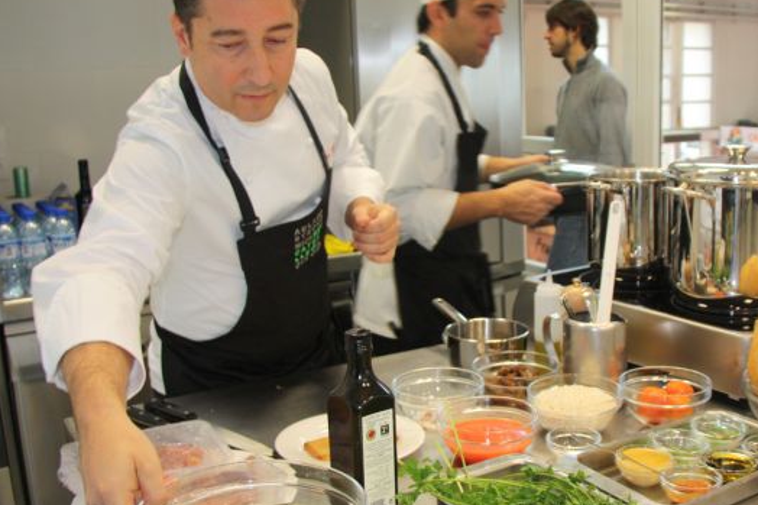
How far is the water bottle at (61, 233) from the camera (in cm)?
280.7
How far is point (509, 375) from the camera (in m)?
1.558
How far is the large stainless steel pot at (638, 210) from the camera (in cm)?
171.2
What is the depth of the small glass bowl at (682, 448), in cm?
119.0
